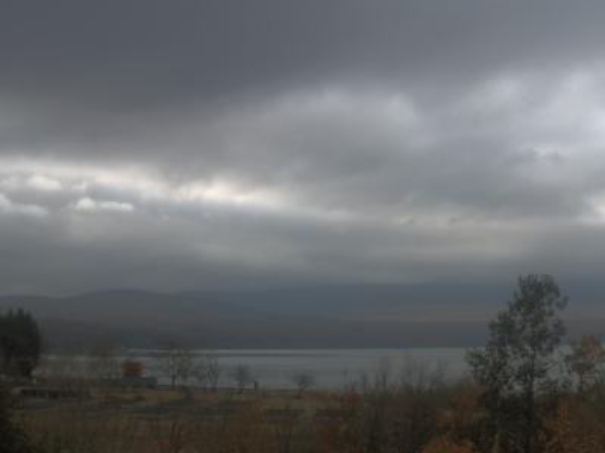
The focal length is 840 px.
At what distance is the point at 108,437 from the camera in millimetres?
26506

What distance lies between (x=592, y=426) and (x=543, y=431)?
422cm

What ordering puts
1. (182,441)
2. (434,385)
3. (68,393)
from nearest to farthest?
(182,441) < (434,385) < (68,393)

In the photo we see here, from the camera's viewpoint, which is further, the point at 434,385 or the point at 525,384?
the point at 434,385

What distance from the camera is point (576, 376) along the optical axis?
27432mm

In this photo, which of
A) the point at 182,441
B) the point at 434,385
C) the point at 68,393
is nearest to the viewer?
the point at 182,441

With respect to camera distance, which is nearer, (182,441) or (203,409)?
(182,441)

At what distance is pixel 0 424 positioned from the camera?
16787mm

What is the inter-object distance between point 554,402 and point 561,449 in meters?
8.95

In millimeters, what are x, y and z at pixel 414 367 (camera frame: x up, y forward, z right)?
(-6218, 36709, 4956)

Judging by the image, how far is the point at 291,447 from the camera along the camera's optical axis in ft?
80.8

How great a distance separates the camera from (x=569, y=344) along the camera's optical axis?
2883cm

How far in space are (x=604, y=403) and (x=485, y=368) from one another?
4.06m

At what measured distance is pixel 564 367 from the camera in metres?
27.3

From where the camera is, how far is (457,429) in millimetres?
25055

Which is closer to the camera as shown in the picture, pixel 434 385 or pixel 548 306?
pixel 548 306

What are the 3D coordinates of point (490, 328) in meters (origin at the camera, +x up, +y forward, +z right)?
(-3.26, 26.48, 6.02)

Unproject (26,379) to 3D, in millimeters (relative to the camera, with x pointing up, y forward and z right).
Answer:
(-13908, 78338, -24955)

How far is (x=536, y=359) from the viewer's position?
26063 millimetres

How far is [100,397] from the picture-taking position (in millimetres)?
76650

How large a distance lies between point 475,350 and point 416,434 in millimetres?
3321

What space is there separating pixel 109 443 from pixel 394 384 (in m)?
11.3

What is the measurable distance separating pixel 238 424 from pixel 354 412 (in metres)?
4.98
